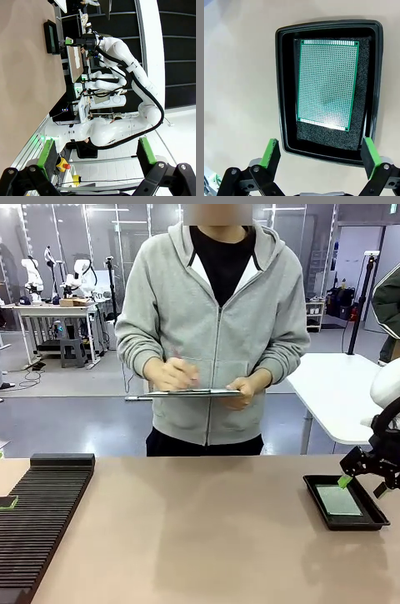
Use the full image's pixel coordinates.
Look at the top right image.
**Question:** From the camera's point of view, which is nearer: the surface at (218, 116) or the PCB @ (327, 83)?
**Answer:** the PCB @ (327, 83)

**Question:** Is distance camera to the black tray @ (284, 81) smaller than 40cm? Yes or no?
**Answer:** yes

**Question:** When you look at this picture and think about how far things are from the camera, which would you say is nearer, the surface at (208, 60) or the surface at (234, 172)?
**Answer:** the surface at (234, 172)

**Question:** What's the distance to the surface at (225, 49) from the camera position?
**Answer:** about 28.7cm

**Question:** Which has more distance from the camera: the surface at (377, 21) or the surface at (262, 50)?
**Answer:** the surface at (262, 50)

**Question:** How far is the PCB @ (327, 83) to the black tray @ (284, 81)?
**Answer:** about 6.0cm

